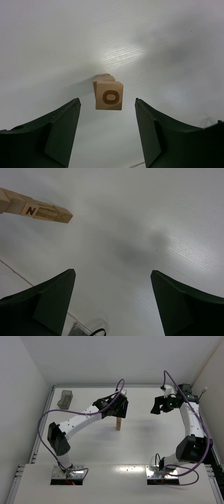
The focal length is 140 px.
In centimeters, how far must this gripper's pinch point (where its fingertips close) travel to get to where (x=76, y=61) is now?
22.5

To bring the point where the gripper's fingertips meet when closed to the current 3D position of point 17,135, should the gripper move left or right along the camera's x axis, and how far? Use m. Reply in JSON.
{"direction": "left", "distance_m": 0.030}

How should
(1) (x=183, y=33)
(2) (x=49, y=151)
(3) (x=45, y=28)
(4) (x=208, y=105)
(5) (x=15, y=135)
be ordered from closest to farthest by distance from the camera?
(5) (x=15, y=135), (2) (x=49, y=151), (3) (x=45, y=28), (1) (x=183, y=33), (4) (x=208, y=105)

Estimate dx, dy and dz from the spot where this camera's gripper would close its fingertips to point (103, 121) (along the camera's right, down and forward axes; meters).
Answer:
(-0.020, 0.080, 0.220)

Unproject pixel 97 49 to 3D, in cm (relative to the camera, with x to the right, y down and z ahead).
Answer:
(-3.9, -8.7, 34.5)

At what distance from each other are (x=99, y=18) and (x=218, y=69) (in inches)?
14.02

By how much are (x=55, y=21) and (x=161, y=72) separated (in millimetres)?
297

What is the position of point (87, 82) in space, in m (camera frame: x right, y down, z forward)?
(-0.066, -0.005, 0.352)

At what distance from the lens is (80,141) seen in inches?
14.56

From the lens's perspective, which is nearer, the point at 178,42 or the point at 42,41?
the point at 42,41

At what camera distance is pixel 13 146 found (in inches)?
2.06

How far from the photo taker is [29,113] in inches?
13.65

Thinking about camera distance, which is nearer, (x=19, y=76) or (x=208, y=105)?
(x=19, y=76)

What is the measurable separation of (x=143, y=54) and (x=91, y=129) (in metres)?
0.243

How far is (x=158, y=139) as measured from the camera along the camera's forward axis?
0.249ft

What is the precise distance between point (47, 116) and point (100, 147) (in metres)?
0.322

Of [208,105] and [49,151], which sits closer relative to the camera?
[49,151]

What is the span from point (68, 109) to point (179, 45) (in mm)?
355

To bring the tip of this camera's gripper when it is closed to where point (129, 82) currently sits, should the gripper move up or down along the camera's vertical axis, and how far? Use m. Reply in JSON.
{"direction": "up", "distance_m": 0.022}

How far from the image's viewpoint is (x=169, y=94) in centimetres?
38.0

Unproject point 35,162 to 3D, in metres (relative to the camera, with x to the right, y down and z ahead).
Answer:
(-0.040, 0.040, 0.069)

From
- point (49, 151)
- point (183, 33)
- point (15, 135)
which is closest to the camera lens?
point (15, 135)

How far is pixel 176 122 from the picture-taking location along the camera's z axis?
0.082 metres

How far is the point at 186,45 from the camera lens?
0.366 meters

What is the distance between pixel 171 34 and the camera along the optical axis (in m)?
0.359

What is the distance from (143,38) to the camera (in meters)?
0.353

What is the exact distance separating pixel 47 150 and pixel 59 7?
34.2 centimetres
